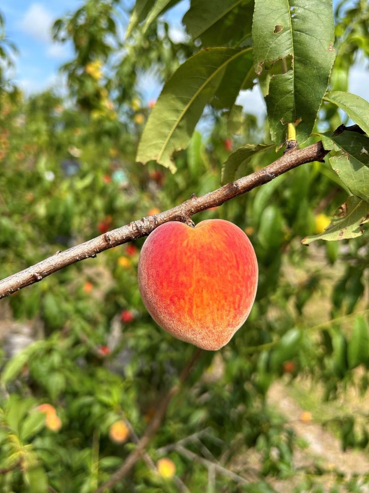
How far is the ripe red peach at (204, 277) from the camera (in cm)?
20.2
